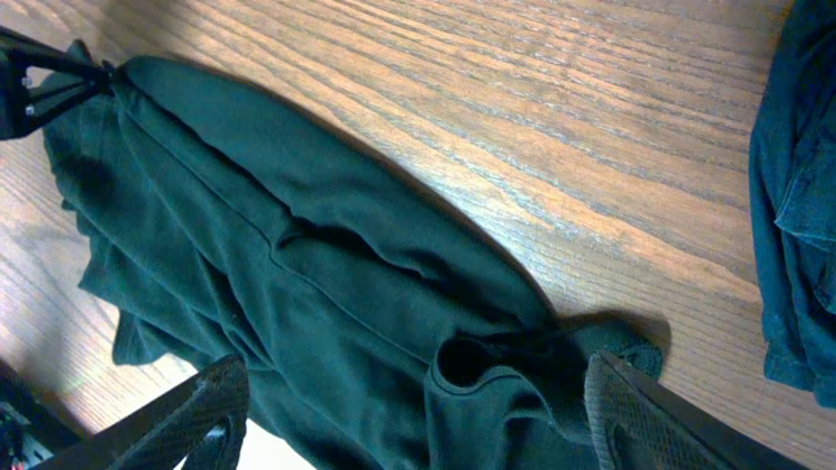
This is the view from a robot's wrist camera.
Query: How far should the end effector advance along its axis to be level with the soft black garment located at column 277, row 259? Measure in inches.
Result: around 7.3 inches
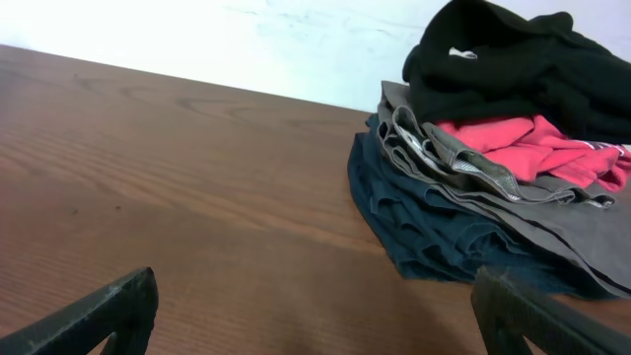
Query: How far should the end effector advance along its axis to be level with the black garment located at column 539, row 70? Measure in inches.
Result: around 8.7 inches
